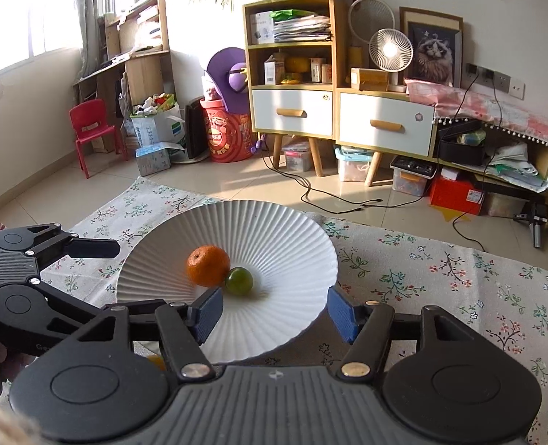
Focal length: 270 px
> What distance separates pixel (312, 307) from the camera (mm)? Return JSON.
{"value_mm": 199}
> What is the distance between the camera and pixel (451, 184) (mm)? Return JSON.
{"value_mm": 876}
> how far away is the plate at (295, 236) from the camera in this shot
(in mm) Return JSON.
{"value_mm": 283}
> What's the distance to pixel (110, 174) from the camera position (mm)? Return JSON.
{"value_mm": 1479}
